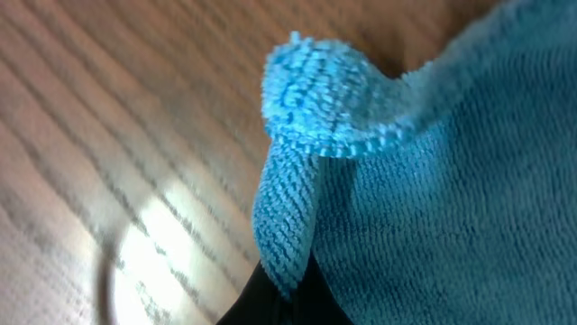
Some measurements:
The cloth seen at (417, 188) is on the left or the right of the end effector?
right

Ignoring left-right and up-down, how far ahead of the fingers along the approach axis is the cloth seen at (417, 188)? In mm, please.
12 mm

